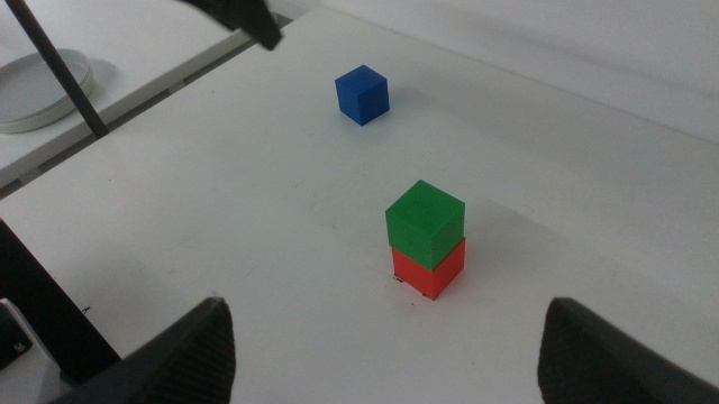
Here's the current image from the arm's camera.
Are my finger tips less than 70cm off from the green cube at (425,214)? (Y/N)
Y

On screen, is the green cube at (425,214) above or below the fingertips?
above

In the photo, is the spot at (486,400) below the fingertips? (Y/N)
Y

